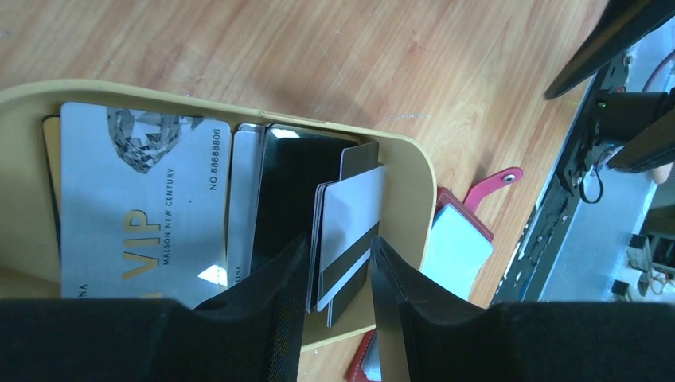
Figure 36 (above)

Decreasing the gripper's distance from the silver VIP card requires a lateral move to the left.
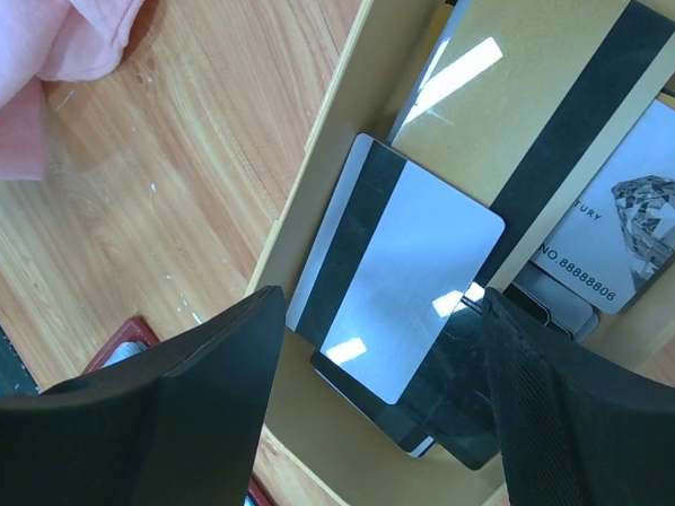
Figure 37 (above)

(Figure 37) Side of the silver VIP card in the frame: right.
